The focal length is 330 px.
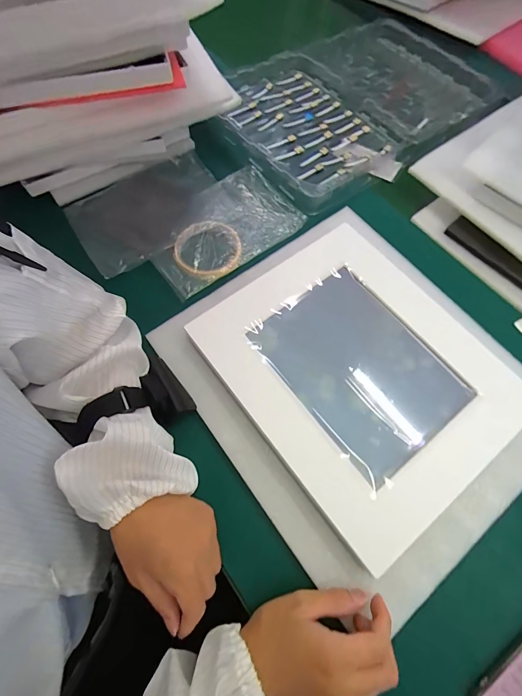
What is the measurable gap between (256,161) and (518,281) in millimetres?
396

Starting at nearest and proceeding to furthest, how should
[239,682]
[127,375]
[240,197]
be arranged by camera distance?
[239,682] < [127,375] < [240,197]

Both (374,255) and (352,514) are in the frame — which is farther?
(374,255)

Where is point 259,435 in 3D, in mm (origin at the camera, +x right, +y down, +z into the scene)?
(-1, 93, 344)

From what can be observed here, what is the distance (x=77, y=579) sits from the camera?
0.289 meters

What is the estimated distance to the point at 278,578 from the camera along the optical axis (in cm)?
30.1

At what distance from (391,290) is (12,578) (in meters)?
0.424

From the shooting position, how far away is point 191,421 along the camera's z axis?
352 mm

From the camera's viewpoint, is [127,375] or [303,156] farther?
[303,156]

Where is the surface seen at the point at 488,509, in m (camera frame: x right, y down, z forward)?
(0.224, 0.159, 0.320)

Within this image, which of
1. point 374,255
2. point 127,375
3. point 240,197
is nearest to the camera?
point 127,375

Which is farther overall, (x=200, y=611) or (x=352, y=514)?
(x=352, y=514)

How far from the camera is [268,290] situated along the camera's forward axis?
0.382m

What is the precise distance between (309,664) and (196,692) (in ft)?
0.273

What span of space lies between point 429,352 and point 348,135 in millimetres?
396

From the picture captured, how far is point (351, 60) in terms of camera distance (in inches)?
24.39

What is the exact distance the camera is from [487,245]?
0.434 metres

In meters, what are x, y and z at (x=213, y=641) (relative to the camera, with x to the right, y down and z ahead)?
(-0.038, 0.235, 0.261)

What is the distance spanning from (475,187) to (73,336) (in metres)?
0.504

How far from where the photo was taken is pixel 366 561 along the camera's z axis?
28.0 centimetres

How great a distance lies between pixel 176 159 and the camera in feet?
1.578

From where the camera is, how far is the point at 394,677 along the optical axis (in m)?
0.243

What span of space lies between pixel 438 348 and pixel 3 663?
17.31 inches
